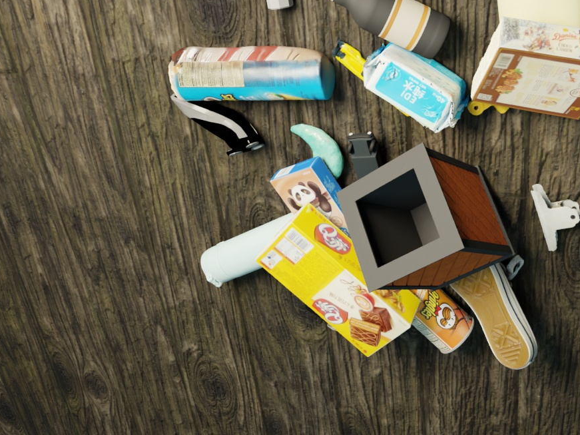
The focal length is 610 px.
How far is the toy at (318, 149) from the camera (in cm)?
93.0
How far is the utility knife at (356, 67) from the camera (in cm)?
86.2
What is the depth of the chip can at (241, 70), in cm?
87.2
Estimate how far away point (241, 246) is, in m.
0.980
